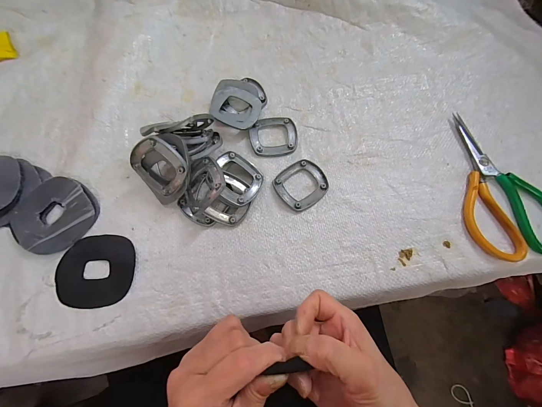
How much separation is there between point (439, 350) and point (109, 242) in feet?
3.477

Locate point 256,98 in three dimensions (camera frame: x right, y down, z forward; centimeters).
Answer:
(-2.0, -14.0, 35.9)

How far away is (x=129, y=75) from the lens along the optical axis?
14.78 inches

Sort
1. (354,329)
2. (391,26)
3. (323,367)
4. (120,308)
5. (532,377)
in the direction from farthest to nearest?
(532,377) > (391,26) > (120,308) > (354,329) > (323,367)

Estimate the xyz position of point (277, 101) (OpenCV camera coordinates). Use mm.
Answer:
(10, -142, 376)

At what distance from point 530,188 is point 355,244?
223 mm

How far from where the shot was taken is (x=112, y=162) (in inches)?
13.34

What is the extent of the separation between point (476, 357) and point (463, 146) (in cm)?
92.8

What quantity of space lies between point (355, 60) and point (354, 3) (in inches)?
3.92

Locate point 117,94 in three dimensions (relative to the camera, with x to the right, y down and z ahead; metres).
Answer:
(-0.208, -0.147, 0.363)

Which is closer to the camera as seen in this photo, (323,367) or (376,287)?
(323,367)

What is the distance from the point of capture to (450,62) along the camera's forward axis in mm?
402

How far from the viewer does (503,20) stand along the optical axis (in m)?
0.427

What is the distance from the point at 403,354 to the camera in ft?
3.054

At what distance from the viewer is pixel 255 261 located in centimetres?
30.2

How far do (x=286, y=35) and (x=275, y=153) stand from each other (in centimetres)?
21.1

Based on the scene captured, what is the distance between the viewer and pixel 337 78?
391 mm

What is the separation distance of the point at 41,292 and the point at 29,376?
7.9 cm

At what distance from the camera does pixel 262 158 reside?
34.6 centimetres

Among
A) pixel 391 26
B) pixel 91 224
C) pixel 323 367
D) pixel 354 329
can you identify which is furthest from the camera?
pixel 391 26

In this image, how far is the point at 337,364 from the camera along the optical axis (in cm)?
17.7

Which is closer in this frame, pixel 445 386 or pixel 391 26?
pixel 391 26

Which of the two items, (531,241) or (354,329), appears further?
(531,241)
